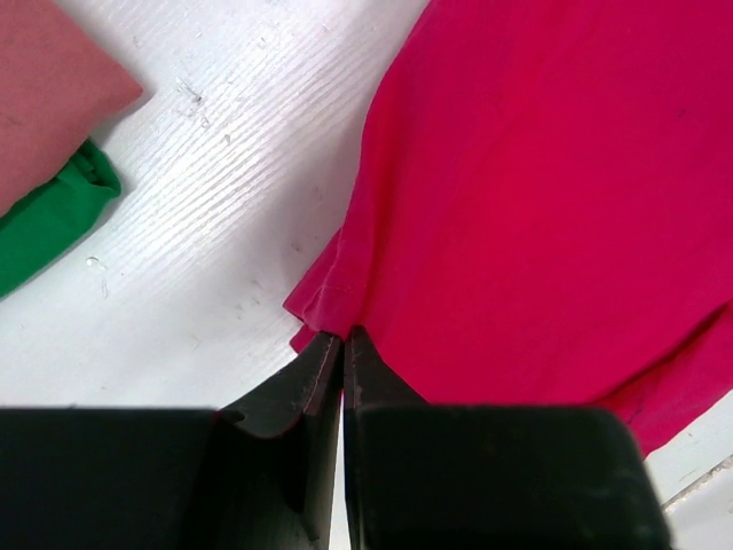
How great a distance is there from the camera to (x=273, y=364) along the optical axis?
0.842ft

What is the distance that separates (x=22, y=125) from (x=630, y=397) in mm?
354

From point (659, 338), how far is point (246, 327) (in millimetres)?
256

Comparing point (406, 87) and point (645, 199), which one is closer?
point (406, 87)

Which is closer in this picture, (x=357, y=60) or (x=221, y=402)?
(x=357, y=60)

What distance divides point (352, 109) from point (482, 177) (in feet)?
0.252

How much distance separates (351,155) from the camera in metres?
0.228

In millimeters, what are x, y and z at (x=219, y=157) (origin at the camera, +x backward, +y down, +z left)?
(-220, -61, 70)

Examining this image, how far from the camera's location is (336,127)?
0.732 ft

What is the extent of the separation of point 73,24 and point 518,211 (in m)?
0.223

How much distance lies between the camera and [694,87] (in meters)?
0.237

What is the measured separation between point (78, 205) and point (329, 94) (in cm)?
12.6

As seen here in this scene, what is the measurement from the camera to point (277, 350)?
254 mm

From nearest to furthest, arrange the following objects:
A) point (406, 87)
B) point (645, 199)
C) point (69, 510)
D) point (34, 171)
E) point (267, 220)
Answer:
1. point (69, 510)
2. point (34, 171)
3. point (406, 87)
4. point (267, 220)
5. point (645, 199)

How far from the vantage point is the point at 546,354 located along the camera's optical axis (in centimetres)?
27.7

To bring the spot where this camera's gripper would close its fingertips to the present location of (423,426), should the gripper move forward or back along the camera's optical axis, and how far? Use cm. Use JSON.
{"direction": "back", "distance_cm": 11.6}

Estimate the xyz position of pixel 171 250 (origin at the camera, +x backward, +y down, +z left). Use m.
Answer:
(-0.230, -0.016, 0.098)

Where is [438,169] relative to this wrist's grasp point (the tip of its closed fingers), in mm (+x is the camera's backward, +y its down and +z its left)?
(-78, -74, -44)

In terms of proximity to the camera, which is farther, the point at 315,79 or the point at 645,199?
the point at 645,199

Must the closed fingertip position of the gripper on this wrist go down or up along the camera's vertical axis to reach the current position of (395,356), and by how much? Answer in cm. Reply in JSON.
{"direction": "down", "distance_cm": 2.6}

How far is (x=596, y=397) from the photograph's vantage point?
0.288 meters

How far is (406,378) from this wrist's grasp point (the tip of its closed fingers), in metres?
0.126

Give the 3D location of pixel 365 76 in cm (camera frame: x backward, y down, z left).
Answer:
(-21.8, -10.1, -0.2)

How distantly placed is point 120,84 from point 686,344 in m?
0.353

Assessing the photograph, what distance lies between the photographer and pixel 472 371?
272 millimetres

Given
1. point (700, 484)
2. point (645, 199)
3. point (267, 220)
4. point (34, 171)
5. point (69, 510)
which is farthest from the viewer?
point (700, 484)

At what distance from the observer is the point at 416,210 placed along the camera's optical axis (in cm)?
23.0
